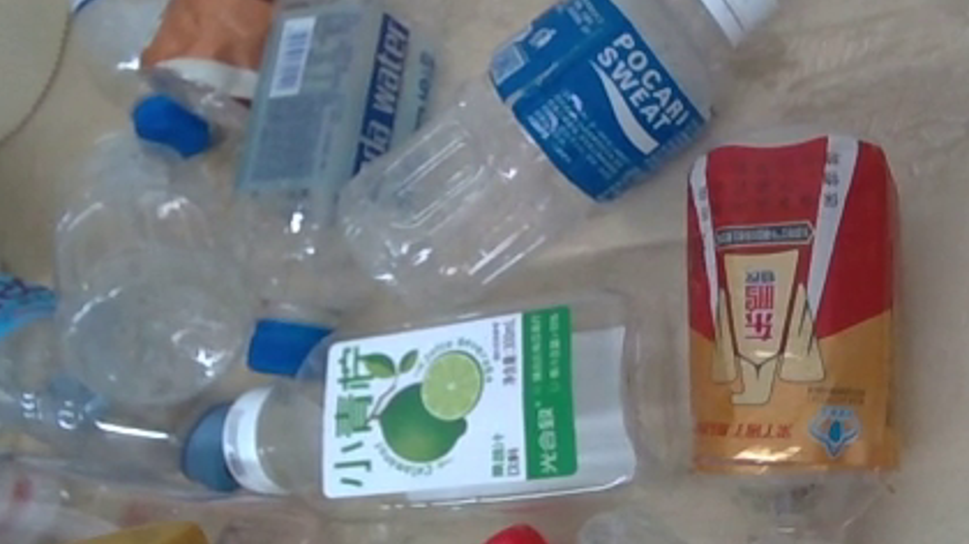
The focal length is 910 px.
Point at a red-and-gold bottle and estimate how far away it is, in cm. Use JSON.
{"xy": [790, 303], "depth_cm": 23.7}
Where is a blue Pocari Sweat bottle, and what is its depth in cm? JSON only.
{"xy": [589, 104], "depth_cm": 28.1}
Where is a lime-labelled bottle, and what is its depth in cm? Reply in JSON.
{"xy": [439, 404], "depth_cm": 29.1}
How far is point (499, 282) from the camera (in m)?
0.340
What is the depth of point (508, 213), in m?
0.296
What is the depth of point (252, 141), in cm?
34.2
